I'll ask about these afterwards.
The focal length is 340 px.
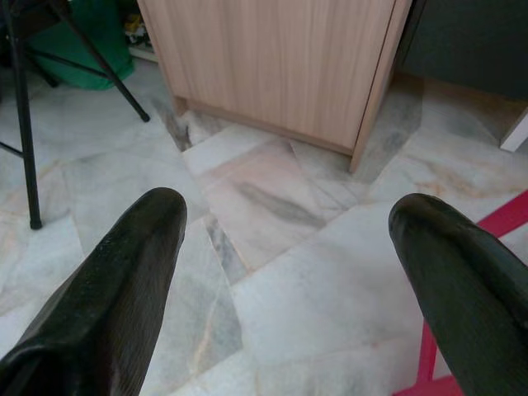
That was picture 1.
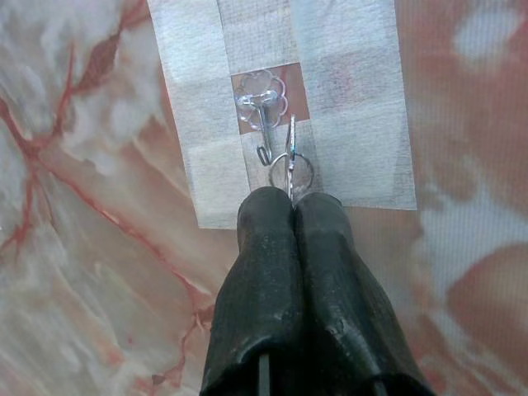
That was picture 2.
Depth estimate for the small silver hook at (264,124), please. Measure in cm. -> Roughly 13.4 cm.
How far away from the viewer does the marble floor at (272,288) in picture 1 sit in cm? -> Maybe 72.3 cm.
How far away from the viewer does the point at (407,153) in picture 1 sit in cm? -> Estimated at 92.3 cm.
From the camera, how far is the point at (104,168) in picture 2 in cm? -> Around 18.5 cm.
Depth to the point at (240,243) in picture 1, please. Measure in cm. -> Estimated at 78.5 cm.
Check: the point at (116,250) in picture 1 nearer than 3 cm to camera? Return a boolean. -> False
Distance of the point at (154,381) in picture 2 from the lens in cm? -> It's 23.3 cm away.
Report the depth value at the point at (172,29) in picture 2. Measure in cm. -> Roughly 13.9 cm.
